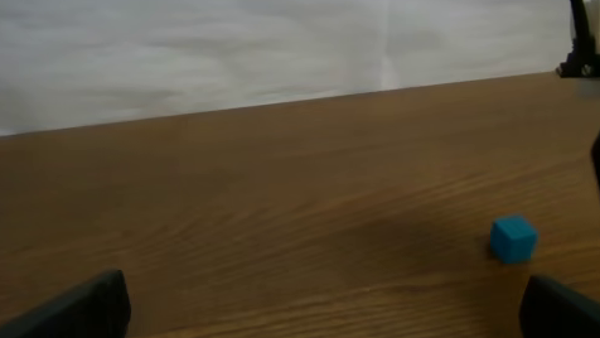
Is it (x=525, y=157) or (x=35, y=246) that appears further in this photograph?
(x=525, y=157)

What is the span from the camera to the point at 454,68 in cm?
67.0

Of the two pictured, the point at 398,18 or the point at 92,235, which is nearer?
the point at 92,235

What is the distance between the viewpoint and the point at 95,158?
52.5cm

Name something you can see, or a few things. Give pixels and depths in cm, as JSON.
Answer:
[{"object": "small blue cube", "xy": [512, 238], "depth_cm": 32.5}]

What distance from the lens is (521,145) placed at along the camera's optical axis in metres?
0.492

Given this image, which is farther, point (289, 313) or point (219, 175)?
point (219, 175)

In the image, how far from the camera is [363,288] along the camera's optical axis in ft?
1.071

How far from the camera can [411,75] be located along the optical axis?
0.663 meters

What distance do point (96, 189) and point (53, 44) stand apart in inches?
8.72

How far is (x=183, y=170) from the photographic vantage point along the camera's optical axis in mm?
488

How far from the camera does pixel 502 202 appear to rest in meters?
0.403

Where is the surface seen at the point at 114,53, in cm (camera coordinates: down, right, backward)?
(-15.8, -25.3, -56.1)

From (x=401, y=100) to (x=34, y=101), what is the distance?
20.72 inches

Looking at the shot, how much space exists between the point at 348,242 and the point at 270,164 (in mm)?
161

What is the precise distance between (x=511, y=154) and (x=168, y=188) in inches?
15.74

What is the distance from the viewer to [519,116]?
55.9 cm

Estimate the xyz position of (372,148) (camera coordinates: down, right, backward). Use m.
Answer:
(-0.026, 0.092, -0.510)
